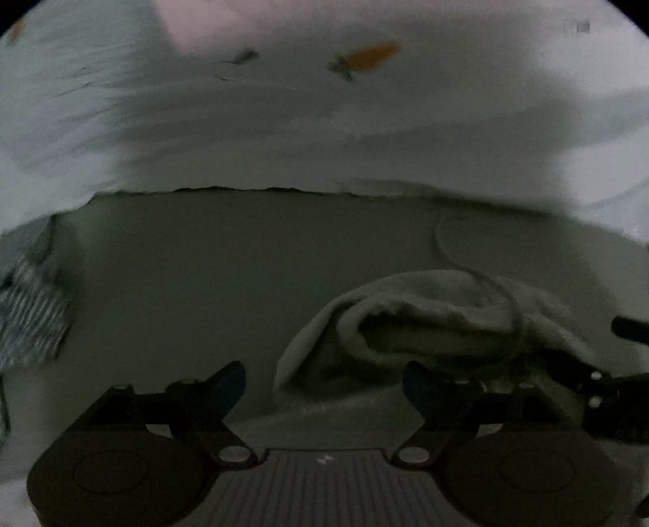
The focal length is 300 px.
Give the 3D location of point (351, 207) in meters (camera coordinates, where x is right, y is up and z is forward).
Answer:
(0.025, 0.078, 0.269)

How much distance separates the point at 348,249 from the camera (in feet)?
0.782

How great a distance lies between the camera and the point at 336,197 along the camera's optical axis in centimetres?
27.7

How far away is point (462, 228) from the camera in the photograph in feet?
0.826

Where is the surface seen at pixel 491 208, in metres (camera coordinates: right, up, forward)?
(0.170, 0.086, 0.266)

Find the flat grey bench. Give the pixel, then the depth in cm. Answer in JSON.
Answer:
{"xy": [243, 260], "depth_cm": 23.6}

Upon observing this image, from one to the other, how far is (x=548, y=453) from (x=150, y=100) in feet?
1.251

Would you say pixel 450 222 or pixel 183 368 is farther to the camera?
pixel 450 222

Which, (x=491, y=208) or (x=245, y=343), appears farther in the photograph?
(x=491, y=208)

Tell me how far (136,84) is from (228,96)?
11.6 cm

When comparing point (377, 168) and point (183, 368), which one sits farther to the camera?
point (377, 168)

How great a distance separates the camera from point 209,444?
0.207ft

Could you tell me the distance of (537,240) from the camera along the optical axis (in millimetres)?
240

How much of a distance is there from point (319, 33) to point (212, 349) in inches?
9.86

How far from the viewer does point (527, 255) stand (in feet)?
0.757

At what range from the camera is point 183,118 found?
0.244 metres

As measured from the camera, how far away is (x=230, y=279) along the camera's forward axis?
0.737 feet

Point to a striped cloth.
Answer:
(29, 320)

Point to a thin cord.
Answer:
(446, 251)

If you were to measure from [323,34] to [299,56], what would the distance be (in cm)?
2.9
